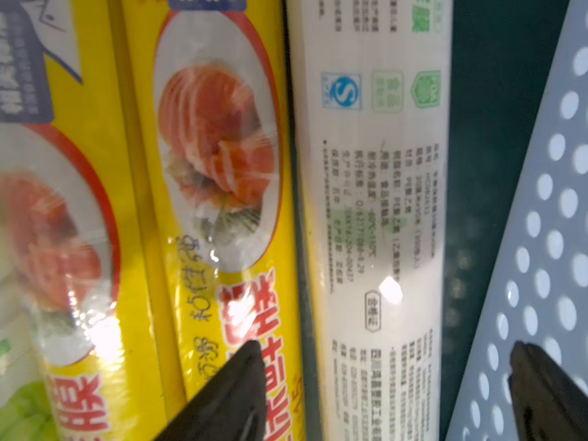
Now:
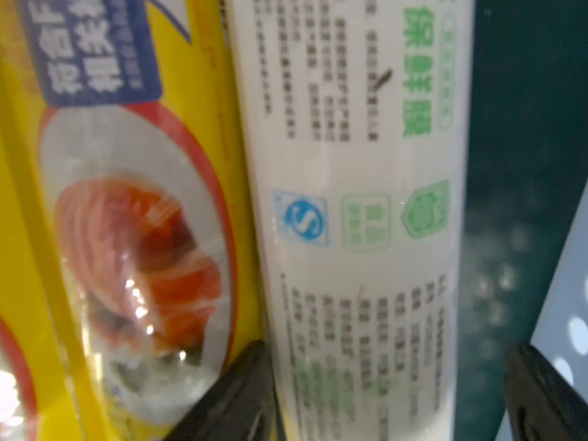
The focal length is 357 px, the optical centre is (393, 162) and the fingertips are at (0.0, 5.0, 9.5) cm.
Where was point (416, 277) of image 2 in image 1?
[420, 139]
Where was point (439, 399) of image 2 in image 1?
[434, 248]
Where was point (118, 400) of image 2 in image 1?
[196, 253]
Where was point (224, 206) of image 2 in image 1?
[276, 102]
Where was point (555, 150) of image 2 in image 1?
[512, 89]
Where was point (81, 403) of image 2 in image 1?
[150, 271]
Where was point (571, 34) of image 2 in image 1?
out of view
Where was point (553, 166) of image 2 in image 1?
[512, 103]
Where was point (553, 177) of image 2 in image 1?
[512, 111]
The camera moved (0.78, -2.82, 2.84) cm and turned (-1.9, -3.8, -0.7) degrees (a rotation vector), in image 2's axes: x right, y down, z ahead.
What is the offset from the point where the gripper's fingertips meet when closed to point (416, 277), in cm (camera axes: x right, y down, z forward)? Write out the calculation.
Match in image 1: (420, 139)
Lens distortion: small
With the camera's turn undone = (420, 139) rotated by (1.9, 3.8, 0.7) degrees = (444, 127)
Disparity in y = 127 − 277 = -150 px
Pixels from centre = 127 − 162 = -35 px
Depth = (focal length × move down − pixels from centre × move ahead) ÷ disparity = (357 × (-2.82) − (-35) × 2.84) ÷ (-150) = (-1006.74 − (-99.4)) ÷ (-150) = -907.34 ÷ (-150) = 6.0 cm
Right of the camera ≈ 0.4 cm
Down from the camera ≈ 1.8 cm
Offset = (right, down, depth) − fingertips = (0.4, 1.8, 6.0) − (0.0, 5.0, 9.5) = (0.4, -3.2, -3.5) cm
Is that point where the fingertips would close? no
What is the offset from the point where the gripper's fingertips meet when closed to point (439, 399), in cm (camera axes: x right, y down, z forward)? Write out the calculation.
Match in image 1: (434, 248)
Lens distortion: small
With the camera's turn undone = (434, 248) rotated by (1.9, 3.8, 0.7) degrees = (457, 237)
Disparity in y = 237 − 399 = -162 px
Pixels from centre = 237 − 162 = 75 px
Depth = (focal length × move down − pixels from centre × move ahead) ÷ disparity = (357 × (-2.82) − 75 × 2.84) ÷ (-162) = (-1006.74 − 213) ÷ (-162) = -1219.74 ÷ (-162) = 7.5 cm
Right of the camera ≈ 1.0 cm
Down from the camera ≈ 4.7 cm
Offset = (right, down, depth) − fingertips = (1.0, 4.7, 7.5) − (0.0, 5.0, 9.5) = (1.0, -0.3, -2.0) cm
Is that point where the fingertips would close? maybe
